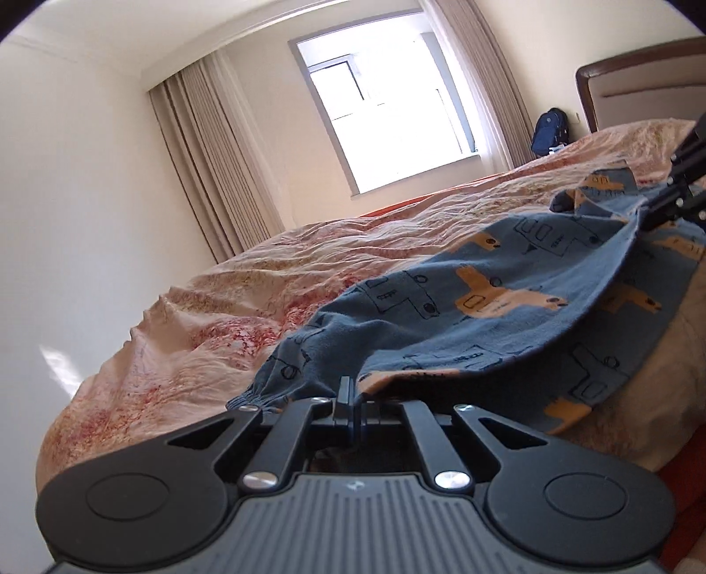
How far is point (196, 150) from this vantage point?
239.2cm

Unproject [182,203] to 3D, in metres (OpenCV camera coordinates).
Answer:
(-1.491, -0.882, 2.418)

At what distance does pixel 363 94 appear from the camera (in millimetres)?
3085

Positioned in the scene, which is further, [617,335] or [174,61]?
[174,61]

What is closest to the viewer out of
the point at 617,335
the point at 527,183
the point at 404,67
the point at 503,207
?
the point at 617,335

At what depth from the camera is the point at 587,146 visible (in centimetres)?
69.2

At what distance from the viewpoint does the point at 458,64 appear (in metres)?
2.31

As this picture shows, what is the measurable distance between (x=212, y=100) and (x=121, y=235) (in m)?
1.57

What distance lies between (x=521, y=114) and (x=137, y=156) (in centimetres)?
333.7

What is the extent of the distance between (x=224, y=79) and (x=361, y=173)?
5.340 feet

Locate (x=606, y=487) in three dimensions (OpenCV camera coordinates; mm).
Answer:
(54, 39, 46)

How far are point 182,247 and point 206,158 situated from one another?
86.2cm

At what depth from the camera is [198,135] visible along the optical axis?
2347 millimetres

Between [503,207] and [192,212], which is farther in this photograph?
[192,212]

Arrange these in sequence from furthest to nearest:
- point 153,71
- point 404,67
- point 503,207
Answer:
point 404,67 > point 153,71 > point 503,207

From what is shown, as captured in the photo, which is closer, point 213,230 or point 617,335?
point 617,335

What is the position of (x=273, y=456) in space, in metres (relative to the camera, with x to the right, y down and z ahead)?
(-0.019, 0.034, 0.067)

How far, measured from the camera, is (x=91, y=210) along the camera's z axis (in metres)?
1.27

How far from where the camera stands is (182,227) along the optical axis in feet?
7.57

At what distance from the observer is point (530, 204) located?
46.3cm

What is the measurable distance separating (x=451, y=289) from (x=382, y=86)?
3759 mm

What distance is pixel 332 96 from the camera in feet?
10.04

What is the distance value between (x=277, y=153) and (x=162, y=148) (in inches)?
41.91
